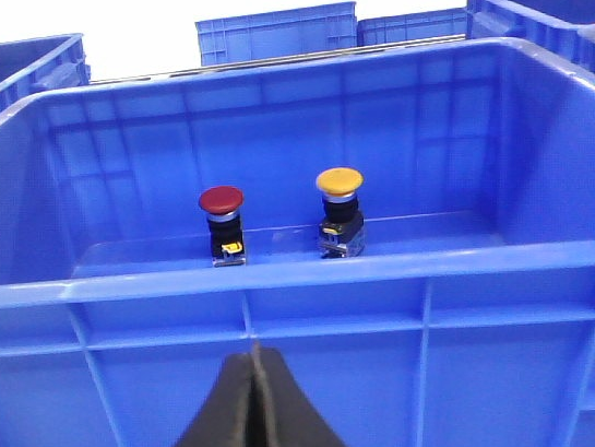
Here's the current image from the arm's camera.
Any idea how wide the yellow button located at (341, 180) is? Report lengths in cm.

3.8

